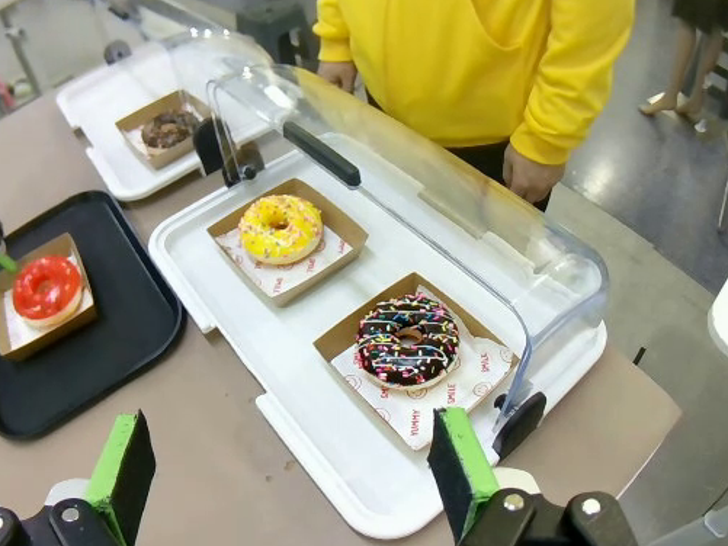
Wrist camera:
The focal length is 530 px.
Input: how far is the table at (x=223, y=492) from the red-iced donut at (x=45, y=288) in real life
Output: ~332 mm.
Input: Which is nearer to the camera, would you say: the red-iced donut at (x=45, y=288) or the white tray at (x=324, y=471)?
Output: The white tray.
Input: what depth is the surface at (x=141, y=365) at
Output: ~500 mm.
